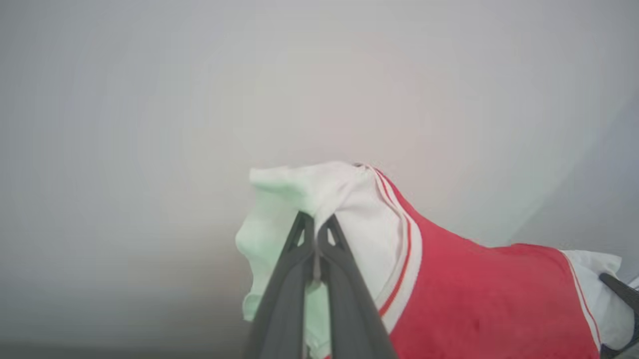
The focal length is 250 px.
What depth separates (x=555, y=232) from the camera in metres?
0.432

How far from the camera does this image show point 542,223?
0.434m

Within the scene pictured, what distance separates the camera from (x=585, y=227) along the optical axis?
1.403 ft

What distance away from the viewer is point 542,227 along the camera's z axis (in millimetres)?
434
